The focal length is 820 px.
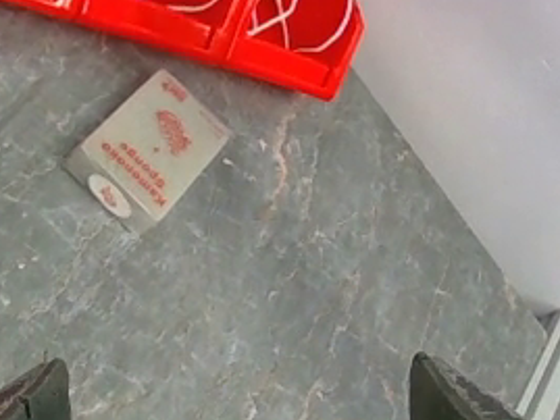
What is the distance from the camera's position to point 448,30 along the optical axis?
0.793 m

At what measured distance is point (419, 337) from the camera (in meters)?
0.677

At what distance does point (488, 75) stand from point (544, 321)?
260 millimetres

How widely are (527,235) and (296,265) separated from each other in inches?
12.79

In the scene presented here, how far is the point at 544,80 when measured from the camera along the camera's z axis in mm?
767

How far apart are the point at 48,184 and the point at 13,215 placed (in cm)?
3.6

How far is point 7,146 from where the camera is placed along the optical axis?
1.632 feet

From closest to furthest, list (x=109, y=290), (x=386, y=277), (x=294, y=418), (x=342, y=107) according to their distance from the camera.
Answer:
(x=109, y=290) < (x=294, y=418) < (x=386, y=277) < (x=342, y=107)

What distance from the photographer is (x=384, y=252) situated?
27.56 inches

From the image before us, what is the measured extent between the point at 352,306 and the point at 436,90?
283 mm

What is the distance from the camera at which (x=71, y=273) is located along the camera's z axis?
0.486m

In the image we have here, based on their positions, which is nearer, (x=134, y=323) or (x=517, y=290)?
(x=134, y=323)

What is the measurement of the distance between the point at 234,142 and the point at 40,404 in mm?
520

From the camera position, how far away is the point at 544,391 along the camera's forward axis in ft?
2.502

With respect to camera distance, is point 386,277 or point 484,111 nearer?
point 386,277

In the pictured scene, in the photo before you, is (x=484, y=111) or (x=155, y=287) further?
(x=484, y=111)

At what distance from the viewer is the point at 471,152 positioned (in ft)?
2.730

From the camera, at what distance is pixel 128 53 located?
0.604 meters

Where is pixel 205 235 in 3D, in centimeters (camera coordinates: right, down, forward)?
(-5.3, 1.9, 57.1)

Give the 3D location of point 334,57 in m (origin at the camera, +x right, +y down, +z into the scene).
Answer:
(0.044, -0.126, 0.690)

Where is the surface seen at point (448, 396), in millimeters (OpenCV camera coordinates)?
(25, 28, 121)

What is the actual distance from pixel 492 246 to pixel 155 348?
47.2cm

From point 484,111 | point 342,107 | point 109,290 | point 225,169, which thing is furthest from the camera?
point 484,111
